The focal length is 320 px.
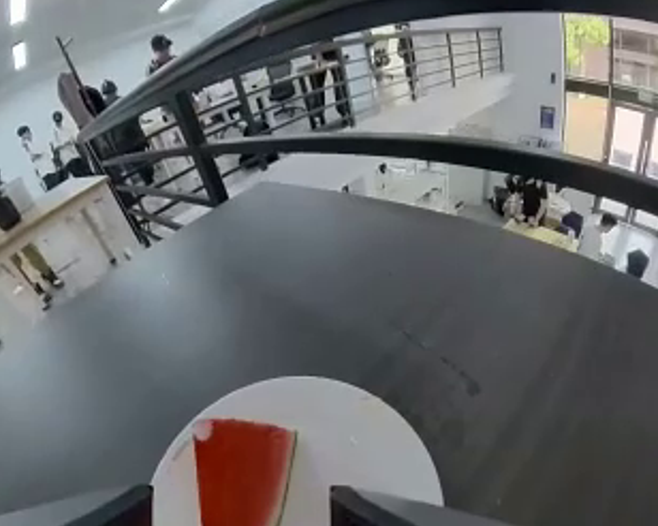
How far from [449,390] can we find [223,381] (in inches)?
5.67

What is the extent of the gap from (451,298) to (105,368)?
0.284 metres

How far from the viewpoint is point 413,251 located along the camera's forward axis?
0.297 metres

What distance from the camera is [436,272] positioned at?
26.7cm

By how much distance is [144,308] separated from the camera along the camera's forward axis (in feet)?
0.928

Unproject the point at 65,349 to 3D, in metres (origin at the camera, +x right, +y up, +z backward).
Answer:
(-0.263, -0.078, -0.247)

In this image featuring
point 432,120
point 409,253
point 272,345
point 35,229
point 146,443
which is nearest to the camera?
point 146,443

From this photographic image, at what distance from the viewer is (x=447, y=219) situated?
0.333m

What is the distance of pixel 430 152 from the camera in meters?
0.450

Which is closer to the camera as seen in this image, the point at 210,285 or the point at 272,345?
the point at 272,345

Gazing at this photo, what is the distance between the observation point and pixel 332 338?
0.733 ft

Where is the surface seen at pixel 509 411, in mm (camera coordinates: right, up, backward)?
(103, -75, -164)

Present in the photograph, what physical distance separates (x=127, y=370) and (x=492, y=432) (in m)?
0.259

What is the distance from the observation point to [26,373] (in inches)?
8.86

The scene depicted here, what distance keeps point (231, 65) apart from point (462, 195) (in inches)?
242.92

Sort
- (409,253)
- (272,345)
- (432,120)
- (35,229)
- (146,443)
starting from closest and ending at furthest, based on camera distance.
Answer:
1. (146,443)
2. (272,345)
3. (409,253)
4. (35,229)
5. (432,120)

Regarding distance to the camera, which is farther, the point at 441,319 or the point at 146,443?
the point at 441,319

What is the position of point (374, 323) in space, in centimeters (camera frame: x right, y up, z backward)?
(3.3, -4.2, -23.1)

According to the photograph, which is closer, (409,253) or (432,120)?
(409,253)

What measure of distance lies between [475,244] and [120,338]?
32.9 cm

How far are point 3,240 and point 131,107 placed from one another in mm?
817

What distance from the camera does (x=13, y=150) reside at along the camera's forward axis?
4.039 m

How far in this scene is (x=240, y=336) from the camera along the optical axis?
0.774ft
